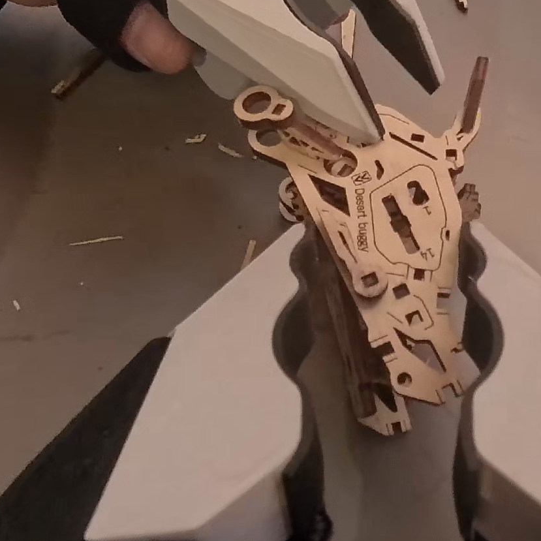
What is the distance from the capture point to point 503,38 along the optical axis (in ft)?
0.728

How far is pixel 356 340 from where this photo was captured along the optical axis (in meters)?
0.149

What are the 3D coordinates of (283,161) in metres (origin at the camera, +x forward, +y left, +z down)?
(0.154, -0.006, -0.031)

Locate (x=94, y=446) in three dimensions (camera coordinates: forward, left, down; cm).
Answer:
(8.0, 2.2, 2.4)

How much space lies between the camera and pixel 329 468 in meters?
0.168

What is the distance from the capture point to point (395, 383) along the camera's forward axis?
127 mm

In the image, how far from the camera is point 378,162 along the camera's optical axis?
0.148 m

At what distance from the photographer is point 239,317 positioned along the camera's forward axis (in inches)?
3.94

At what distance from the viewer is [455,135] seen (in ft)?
0.502

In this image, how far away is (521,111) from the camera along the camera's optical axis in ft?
0.668

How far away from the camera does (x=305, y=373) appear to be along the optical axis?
0.601 ft
